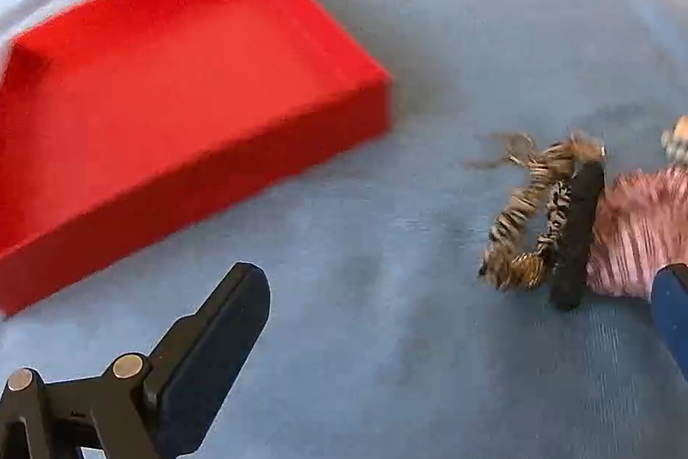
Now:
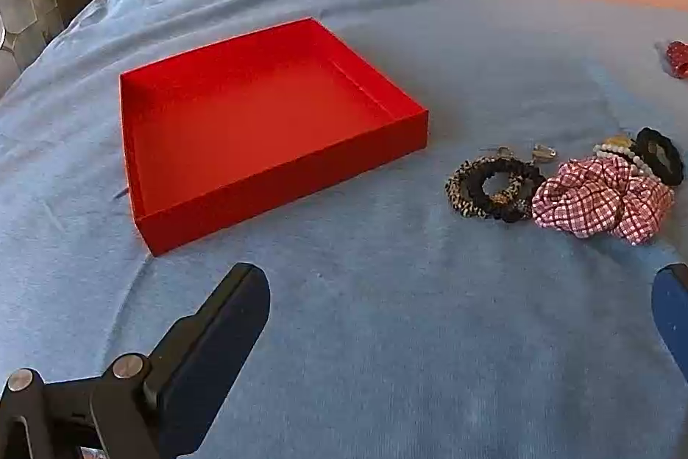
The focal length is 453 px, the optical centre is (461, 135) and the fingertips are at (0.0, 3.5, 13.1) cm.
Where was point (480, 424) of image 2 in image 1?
out of view
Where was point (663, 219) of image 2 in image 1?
out of view
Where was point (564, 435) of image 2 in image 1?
out of view
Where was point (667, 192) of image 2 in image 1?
out of view
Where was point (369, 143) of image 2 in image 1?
[301, 130]
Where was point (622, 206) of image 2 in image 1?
out of view
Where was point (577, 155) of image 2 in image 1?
[638, 153]
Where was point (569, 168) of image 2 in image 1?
[632, 183]
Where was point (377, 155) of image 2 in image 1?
[313, 148]
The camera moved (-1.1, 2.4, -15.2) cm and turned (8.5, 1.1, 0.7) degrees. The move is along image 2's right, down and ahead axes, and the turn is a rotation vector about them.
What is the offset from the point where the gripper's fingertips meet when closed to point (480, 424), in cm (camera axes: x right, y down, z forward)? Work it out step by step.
In image 1: out of view, so can't triangulate
Depth by eye ~ 19.3 cm
Right of the camera ~ 0.9 cm
Down from the camera ~ 14.5 cm
Offset = (right, down, depth) - fingertips = (0.9, 14.5, 19.3) - (0.0, 3.5, 13.1) = (0.9, 11.0, 6.2) cm
Between the fingers? no
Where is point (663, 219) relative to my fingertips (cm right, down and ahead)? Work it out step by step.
In image 1: out of view, so can't triangulate
Depth by eye ~ 28.4 cm
Right of the camera ~ 13.8 cm
Down from the camera ~ 5.7 cm
Offset = (right, down, depth) - fingertips = (13.8, 5.7, 28.4) - (0.0, 3.5, 13.1) = (13.8, 2.2, 15.3) cm
Between the fingers? no
